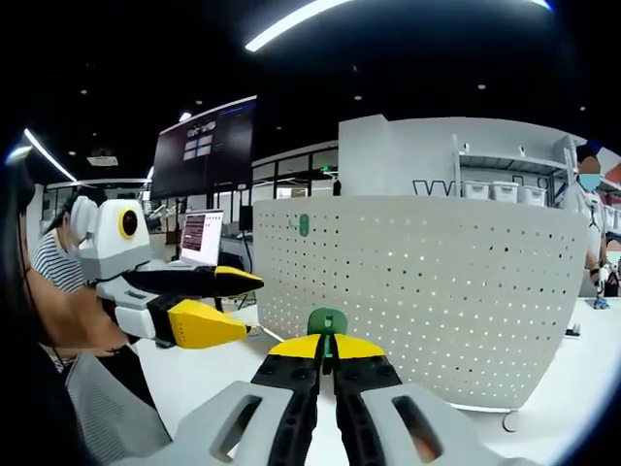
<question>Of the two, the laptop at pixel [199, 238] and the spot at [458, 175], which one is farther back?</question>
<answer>spot at [458, 175]</answer>
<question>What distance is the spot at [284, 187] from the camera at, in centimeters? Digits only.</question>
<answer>461</answer>
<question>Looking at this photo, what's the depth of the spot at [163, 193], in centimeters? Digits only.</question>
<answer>70</answer>
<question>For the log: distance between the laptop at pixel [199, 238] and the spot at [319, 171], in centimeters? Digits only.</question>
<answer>363</answer>
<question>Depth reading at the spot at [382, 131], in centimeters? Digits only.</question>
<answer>261</answer>
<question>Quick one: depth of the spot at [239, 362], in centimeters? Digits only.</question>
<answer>39</answer>
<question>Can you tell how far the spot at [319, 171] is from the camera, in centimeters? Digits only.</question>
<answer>410</answer>
